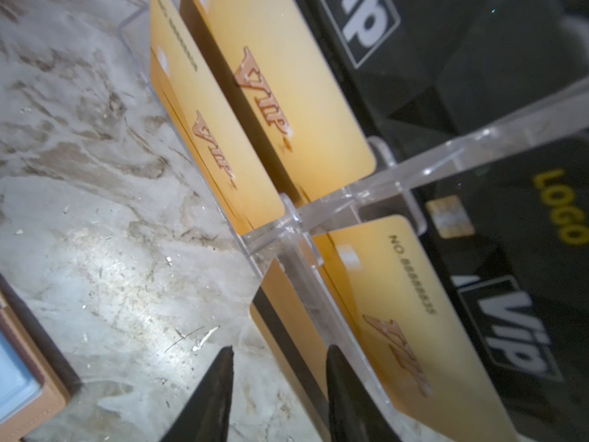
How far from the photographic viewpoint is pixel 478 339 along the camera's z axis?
7.9 centimetres

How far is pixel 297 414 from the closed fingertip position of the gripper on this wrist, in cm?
7.0

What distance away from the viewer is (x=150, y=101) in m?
0.124

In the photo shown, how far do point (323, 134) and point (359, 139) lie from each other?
0.012 meters

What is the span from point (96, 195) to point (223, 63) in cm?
9.6

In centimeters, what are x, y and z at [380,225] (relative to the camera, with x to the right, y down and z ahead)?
(2.4, 0.1, 7.2)

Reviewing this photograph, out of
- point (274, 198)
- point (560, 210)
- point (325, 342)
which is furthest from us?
point (325, 342)

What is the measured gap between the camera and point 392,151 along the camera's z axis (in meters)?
0.071

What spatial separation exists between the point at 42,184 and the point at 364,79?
6.33 inches

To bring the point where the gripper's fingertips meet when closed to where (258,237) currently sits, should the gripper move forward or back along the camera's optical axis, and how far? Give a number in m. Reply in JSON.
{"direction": "forward", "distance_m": 0.037}

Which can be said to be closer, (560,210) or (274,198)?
(560,210)

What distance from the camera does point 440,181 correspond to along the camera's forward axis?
0.065m

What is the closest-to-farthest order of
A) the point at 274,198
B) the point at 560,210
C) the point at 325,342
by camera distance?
the point at 560,210 → the point at 274,198 → the point at 325,342

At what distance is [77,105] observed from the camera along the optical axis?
12.0cm

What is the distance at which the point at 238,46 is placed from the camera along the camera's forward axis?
0.255ft

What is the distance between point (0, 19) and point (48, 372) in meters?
0.169

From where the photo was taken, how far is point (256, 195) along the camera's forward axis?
0.308 feet

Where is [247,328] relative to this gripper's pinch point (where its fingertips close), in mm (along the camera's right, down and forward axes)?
(-21, 5, 41)

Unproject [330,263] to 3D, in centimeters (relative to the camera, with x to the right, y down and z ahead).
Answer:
(1.4, 1.5, 9.7)

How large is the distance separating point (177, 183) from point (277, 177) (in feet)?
0.209

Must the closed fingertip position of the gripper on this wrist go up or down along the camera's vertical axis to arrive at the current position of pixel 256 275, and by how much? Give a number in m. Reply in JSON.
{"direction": "up", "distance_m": 0.022}

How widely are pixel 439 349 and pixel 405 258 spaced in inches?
1.20

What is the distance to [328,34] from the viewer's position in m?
0.069

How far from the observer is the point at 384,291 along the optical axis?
3.29 inches

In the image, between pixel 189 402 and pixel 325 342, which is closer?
pixel 189 402

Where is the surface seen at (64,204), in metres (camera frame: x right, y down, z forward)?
(-0.121, -0.008, 0.123)

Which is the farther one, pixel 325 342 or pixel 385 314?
pixel 325 342
